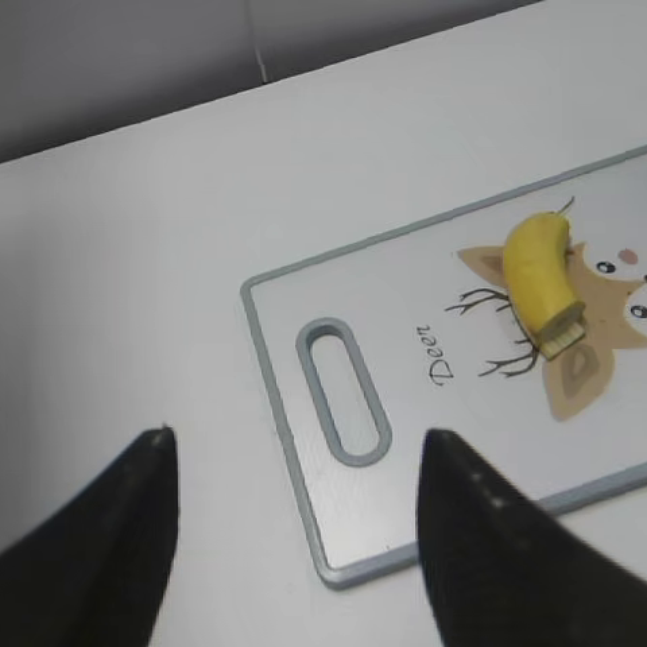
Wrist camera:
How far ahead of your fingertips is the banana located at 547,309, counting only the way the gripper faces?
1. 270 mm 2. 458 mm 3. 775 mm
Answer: 1
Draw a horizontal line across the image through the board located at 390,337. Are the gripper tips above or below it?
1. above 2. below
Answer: 2
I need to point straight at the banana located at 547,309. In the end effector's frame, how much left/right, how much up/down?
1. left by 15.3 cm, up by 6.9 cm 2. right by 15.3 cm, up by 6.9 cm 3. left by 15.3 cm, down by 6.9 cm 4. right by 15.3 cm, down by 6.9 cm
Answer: 4
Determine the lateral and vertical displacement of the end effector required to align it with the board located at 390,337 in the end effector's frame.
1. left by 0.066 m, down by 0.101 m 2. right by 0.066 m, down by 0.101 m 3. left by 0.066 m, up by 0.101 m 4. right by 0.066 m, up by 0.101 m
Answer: 2
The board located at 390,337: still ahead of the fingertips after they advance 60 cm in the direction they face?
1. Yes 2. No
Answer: 2
